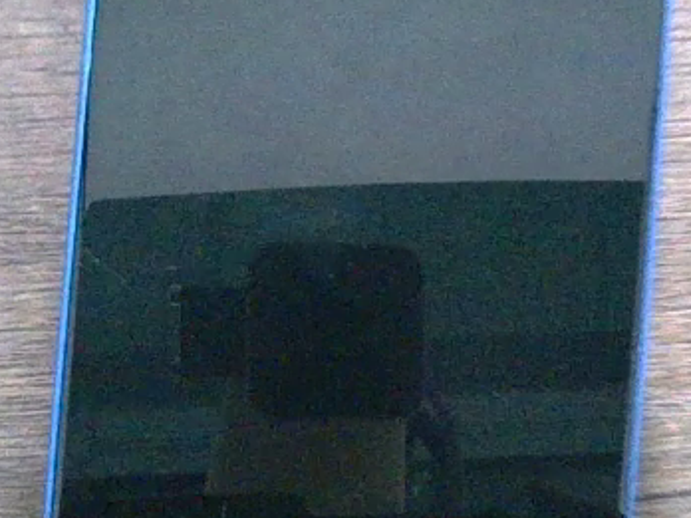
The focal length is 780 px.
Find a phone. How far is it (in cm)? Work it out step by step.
Pixel: (344, 425)
Opposite edges: (66, 299), (643, 339)
Size in the image = √((643 - 66)² + (339 - 299)²) = 578 px
True size ≈ 7.0 cm
Distance = focal length · true size / size in the image = 780 · 7.0 / 578 = 9.4 cm
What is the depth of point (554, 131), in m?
0.095
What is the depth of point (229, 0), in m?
0.093
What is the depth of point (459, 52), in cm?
9.5
